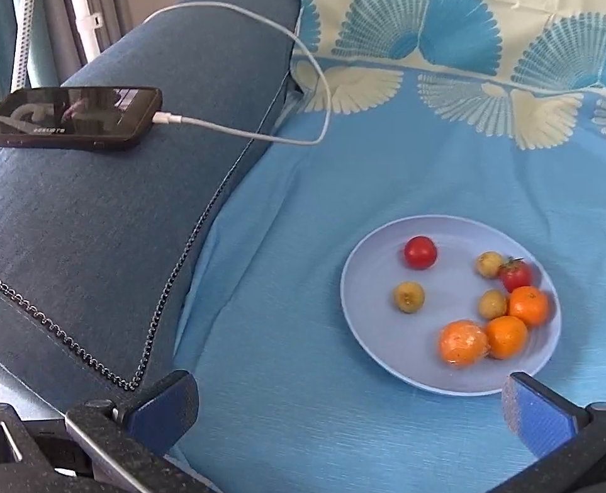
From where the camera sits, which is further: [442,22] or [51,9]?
[51,9]

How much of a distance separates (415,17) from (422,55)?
0.063 meters

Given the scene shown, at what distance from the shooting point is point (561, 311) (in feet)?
1.271

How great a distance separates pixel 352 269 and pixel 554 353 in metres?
0.195

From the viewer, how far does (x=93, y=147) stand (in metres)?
0.322

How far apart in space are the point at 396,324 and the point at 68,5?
0.804m

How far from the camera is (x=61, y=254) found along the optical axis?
0.277 metres

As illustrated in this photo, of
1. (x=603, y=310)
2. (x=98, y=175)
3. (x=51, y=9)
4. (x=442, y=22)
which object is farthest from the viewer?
(x=51, y=9)

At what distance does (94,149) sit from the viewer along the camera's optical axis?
326mm

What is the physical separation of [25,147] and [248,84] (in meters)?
0.265

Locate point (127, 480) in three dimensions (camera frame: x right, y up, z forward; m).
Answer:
(-0.031, -0.039, 0.069)

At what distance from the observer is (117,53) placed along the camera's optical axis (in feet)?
1.449

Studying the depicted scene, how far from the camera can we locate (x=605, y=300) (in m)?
0.390

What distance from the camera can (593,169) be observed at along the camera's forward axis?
532mm

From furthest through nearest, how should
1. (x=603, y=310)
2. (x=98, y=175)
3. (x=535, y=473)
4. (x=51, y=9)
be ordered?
(x=51, y=9)
(x=603, y=310)
(x=98, y=175)
(x=535, y=473)

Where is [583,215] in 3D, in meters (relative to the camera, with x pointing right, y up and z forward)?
(0.325, 0.040, 0.477)

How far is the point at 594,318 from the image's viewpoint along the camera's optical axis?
37.6 centimetres

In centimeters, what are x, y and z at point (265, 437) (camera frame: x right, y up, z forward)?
(-3.0, -14.1, 32.8)

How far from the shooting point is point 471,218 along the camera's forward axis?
0.477m

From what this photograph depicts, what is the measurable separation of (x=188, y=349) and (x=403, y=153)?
1.129 feet

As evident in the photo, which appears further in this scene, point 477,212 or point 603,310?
point 477,212

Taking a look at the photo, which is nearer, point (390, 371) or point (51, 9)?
point (390, 371)

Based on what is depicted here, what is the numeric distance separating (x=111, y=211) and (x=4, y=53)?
0.723m
